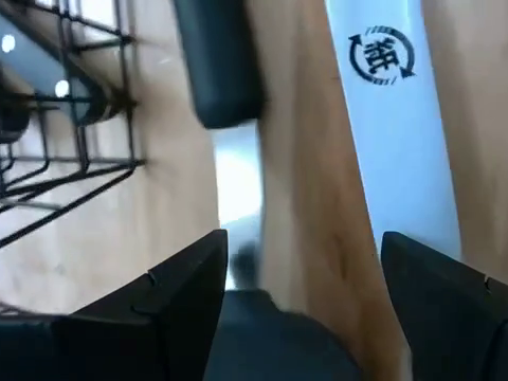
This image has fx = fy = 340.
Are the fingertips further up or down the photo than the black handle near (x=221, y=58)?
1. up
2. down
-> 2
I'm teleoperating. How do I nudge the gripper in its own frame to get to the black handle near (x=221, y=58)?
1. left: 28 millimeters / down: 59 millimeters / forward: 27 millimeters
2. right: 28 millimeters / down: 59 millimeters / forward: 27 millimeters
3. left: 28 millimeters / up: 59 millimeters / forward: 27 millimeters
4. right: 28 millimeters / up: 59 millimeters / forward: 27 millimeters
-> 3
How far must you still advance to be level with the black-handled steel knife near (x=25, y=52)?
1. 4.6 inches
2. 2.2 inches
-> 2
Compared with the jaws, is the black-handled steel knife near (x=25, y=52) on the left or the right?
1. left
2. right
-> 1
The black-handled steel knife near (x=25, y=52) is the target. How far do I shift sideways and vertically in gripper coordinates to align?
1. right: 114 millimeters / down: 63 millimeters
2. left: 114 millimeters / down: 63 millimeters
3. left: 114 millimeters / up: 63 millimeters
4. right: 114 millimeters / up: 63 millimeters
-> 3
